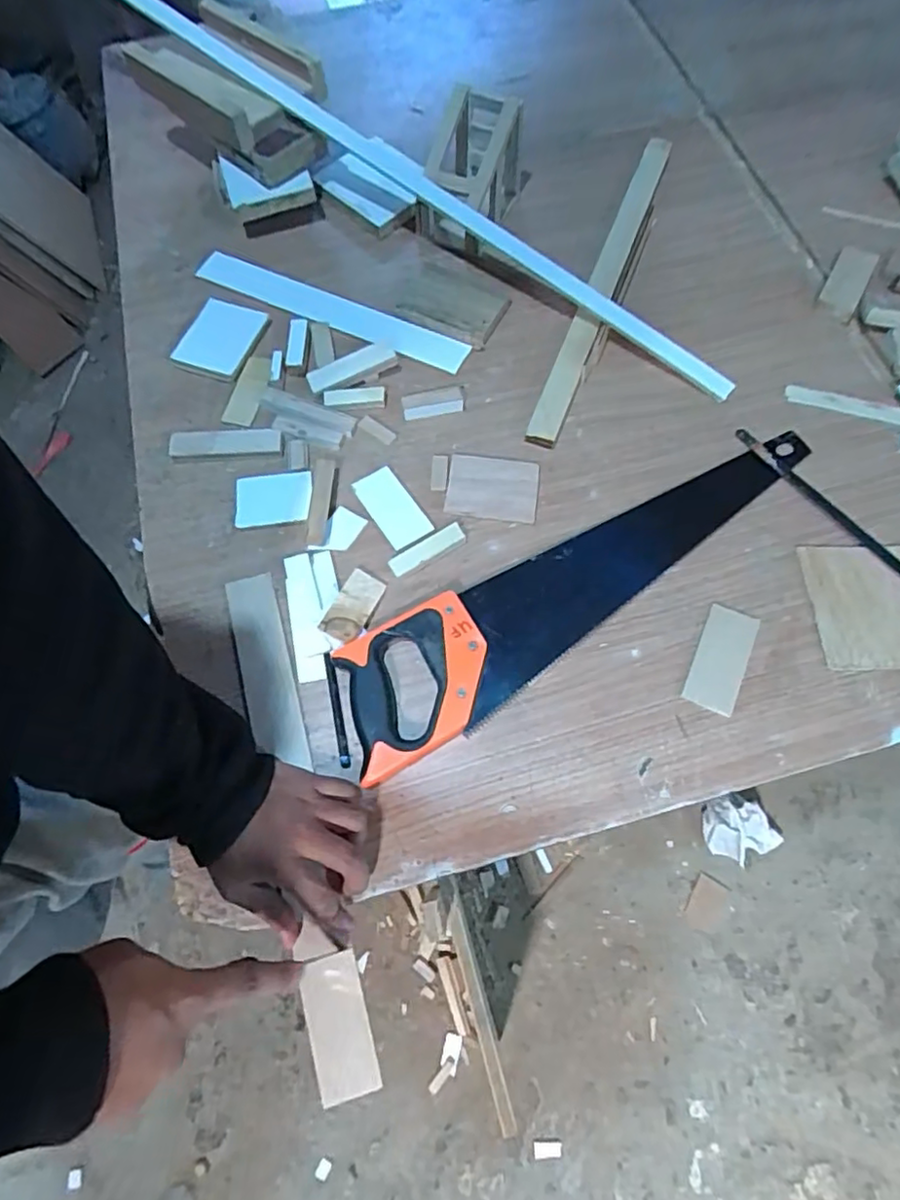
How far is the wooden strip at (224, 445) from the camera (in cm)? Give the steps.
Edges: (168, 445), (282, 440)
Actual size ≈ 11.7 cm
Size in the image = √((282 - 168)² + (445 - 440)²) = 114 px
Focal length ≈ 620 px
Distance from the camera = focal length · actual size / size in the image = 620 · 11.7 / 114 = 63.6 cm
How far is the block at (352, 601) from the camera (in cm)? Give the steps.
Edges: (376, 578), (333, 643)
Actual size ≈ 7.0 cm
Size in the image = √((376 - 333)² + (643 - 578)²) = 78 px
Distance from the camera = focal length · actual size / size in the image = 620 · 7.0 / 78 = 55.6 cm
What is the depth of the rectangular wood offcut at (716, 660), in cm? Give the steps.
Edges: (737, 611), (704, 710)
Actual size ≈ 9.0 cm
Size in the image = √((737 - 704)² + (710 - 611)²) = 104 px
Distance from the camera = focal length · actual size / size in the image = 620 · 9.0 / 104 = 53.7 cm
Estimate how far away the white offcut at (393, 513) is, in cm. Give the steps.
Edges: (366, 475), (417, 541)
Actual size ≈ 8.1 cm
Size in the image = √((417 - 366)² + (541 - 475)²) = 83 px
Distance from the camera = focal length · actual size / size in the image = 620 · 8.1 / 83 = 60.5 cm
